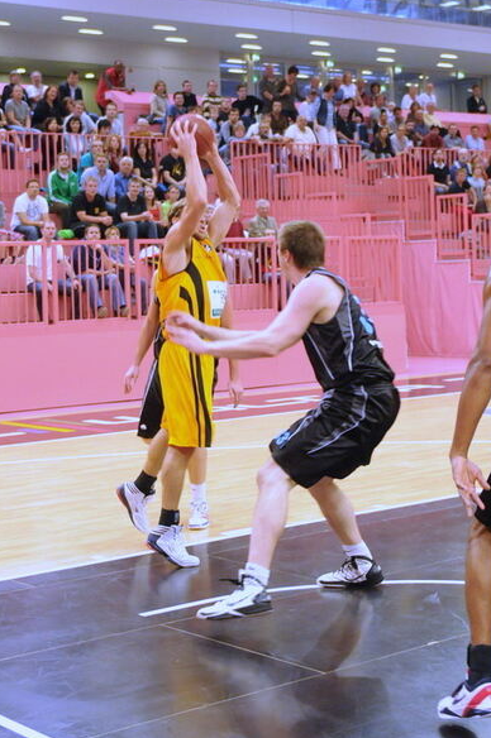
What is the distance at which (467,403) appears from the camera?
4.13 m

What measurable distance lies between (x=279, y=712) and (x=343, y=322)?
1954 mm

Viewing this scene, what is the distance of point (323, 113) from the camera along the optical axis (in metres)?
23.0

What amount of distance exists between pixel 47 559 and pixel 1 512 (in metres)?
1.51

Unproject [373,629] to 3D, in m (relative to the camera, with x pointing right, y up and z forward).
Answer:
(0.57, -1.15, 5.39)

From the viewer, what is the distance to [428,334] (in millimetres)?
20266

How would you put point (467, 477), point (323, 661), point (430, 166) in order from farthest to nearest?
point (430, 166)
point (323, 661)
point (467, 477)

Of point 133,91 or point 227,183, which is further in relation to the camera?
point 133,91

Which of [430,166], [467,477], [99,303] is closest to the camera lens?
[467,477]

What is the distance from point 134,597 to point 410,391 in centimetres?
964

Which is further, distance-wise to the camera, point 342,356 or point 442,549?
point 442,549

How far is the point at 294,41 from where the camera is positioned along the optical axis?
27.4m

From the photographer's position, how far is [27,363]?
14.1 metres

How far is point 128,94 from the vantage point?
24.5 m

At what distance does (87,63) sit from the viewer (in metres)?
27.5

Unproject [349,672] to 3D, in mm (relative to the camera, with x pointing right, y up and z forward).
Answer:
(412, -1201, 4827)

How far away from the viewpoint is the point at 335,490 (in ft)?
20.0

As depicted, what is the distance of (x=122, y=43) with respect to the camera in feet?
90.6

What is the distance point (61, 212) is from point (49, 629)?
11748 millimetres

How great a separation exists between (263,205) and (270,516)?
1272cm

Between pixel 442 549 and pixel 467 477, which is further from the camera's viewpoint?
pixel 442 549

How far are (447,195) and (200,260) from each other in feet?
49.6

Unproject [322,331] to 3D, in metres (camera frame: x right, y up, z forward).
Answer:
(0.36, 0.18, 5.66)
